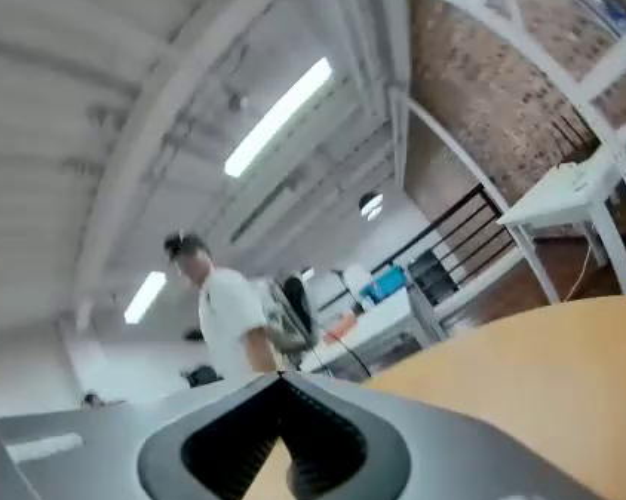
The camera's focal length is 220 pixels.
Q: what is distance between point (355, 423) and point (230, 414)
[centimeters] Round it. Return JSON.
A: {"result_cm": 4}
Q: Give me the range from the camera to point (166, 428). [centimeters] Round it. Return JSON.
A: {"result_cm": 5}
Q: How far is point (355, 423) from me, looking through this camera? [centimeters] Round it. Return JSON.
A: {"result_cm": 6}
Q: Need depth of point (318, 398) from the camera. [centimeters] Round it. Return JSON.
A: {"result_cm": 7}
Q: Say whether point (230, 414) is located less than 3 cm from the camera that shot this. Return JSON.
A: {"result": false}
